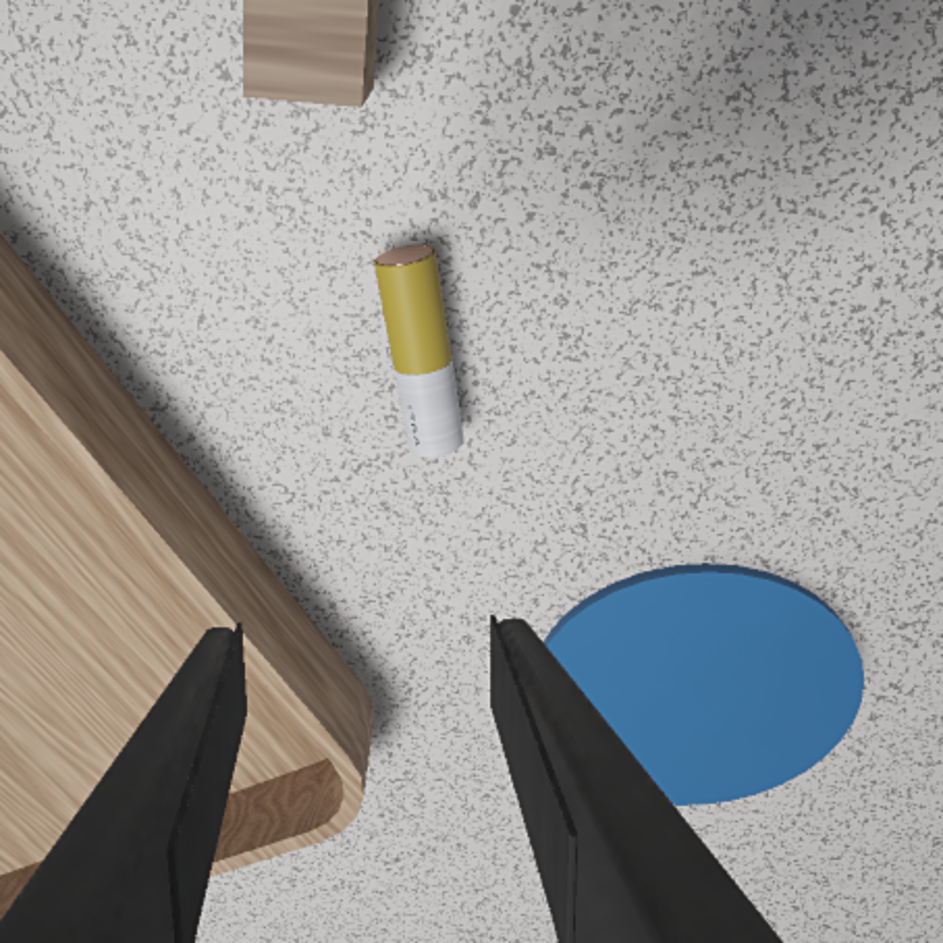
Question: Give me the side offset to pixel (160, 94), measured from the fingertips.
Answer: 4.4 centimetres to the left, approximately.

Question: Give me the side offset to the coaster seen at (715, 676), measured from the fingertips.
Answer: 10.3 centimetres to the right, approximately.

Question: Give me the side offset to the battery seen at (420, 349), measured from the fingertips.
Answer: 1.4 centimetres to the right, approximately.

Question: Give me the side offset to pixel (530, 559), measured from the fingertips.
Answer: 4.8 centimetres to the right, approximately.

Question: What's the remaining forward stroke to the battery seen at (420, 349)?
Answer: That'd be 9.7 centimetres.

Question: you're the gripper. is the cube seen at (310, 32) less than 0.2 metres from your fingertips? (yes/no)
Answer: Yes.

